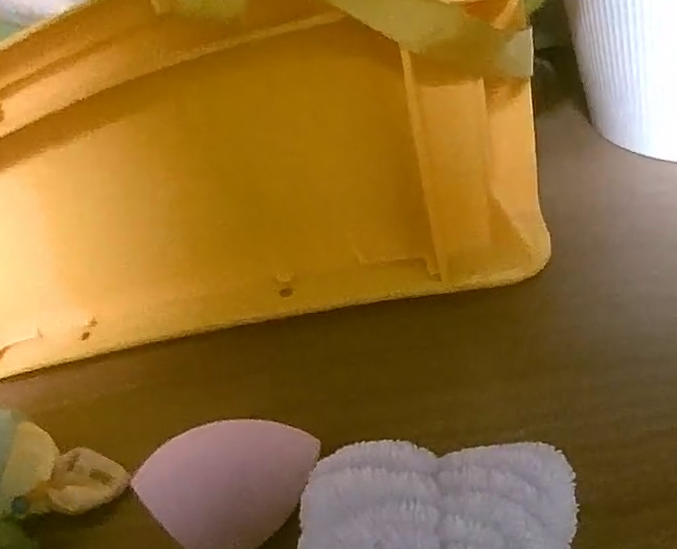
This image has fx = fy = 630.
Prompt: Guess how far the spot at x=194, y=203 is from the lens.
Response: 8.8in

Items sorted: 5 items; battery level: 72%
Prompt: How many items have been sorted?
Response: 5 items have been sorted.

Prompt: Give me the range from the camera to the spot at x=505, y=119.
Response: 8.2in

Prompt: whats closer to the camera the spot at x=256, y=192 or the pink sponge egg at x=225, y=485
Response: The pink sponge egg at x=225, y=485

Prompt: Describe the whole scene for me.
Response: A large yellow plastic piece with raised edges lies on a brown wood-like surface. In front of it are a pink sponge-like object with pointed ends, a fluffy pale item and a small yellowish-green object at the left edge. Part of a white ribbed container shows in the top right corner.

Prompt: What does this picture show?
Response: It shows a yellow plastic item and several small soft-looking things on a brown surface, with a white ribbed container at the edge.

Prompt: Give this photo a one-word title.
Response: Tabletop

